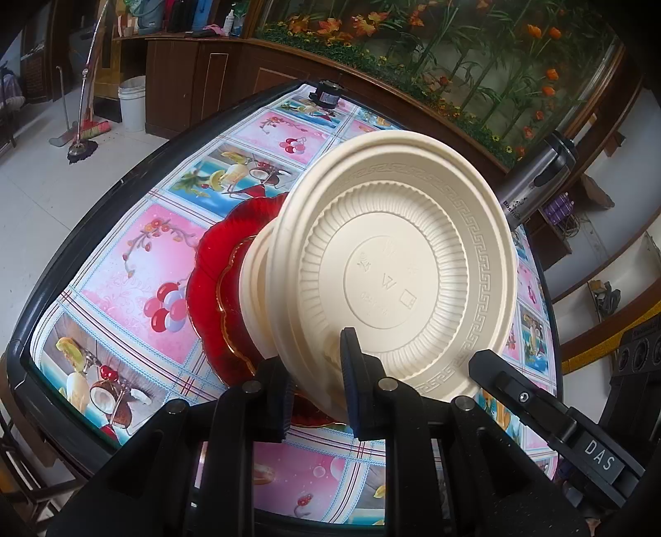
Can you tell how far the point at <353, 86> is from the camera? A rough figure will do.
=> 102 centimetres
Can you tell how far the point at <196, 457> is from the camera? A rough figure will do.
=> 6 centimetres
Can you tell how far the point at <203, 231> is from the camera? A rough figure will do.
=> 23 centimetres
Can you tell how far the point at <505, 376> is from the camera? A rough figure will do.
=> 10 centimetres
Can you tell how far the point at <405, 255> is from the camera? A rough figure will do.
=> 15 centimetres
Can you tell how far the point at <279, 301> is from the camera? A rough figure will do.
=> 9 centimetres
